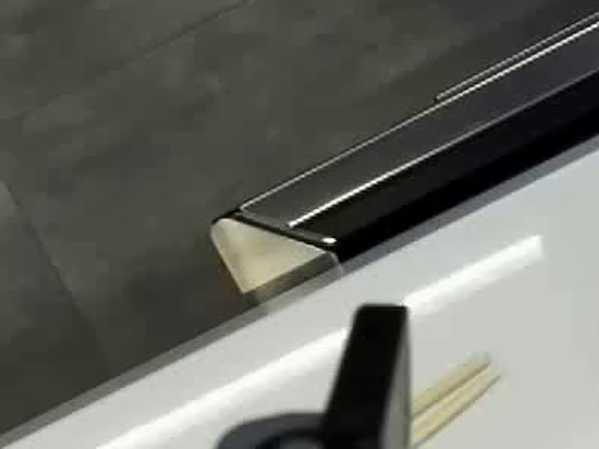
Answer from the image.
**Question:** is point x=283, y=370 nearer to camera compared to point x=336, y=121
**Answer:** yes

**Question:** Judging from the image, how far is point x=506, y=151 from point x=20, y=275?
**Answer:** 3.3 feet

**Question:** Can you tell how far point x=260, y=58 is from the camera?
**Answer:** 4.3 feet

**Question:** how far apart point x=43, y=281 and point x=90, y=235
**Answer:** 0.3 feet

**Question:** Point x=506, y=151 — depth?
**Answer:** 1.6 feet

